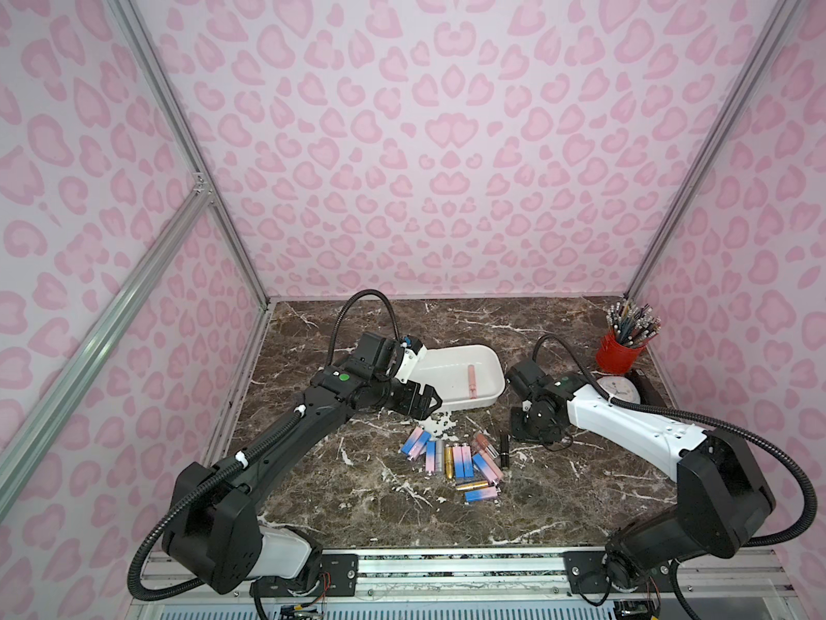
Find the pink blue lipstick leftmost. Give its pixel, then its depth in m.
(418, 437), 0.920 m
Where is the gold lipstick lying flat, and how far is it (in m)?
(464, 486), 0.855 m
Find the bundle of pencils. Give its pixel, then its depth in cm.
(636, 323), 92.4 cm
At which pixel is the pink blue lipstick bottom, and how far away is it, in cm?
(487, 493), 83.8 cm
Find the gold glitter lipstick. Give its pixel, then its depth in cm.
(448, 448), 90.9 cm
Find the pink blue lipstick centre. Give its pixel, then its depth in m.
(462, 458), 0.886 m
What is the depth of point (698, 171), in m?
0.932
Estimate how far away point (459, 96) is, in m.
0.843
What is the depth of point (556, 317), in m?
1.192
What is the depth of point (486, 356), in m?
1.028
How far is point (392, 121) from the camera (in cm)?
87.6
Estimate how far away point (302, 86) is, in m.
0.825
